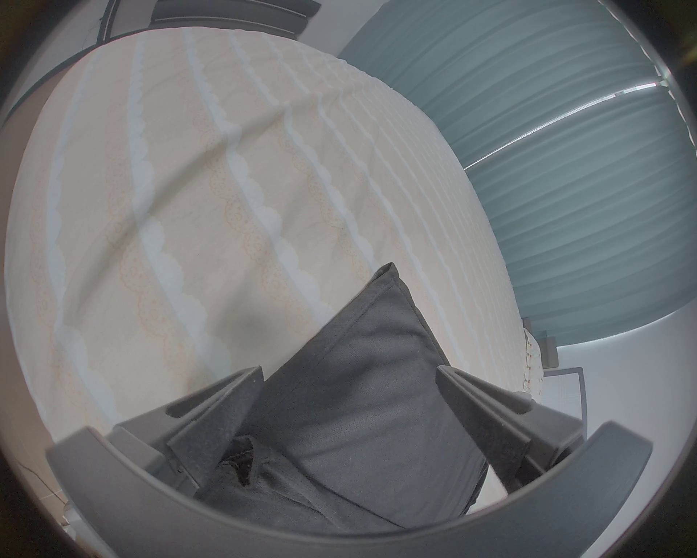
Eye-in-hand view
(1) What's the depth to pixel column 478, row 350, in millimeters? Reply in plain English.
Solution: The z-distance from the camera to pixel column 478, row 350 is 326 millimeters.
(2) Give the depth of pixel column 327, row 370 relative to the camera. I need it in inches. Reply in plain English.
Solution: Seen from the camera, pixel column 327, row 370 lies at a depth of 5.0 inches.
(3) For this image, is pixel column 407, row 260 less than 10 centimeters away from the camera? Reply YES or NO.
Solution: NO
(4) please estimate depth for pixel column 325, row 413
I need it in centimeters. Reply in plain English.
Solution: The range from the camera to pixel column 325, row 413 is 11.6 centimeters.
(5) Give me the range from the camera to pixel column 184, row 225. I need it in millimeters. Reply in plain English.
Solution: The camera is separated from pixel column 184, row 225 by 94 millimeters.
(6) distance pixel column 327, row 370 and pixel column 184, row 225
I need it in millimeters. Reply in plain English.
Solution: The distance separating pixel column 327, row 370 and pixel column 184, row 225 is roughly 139 millimeters.
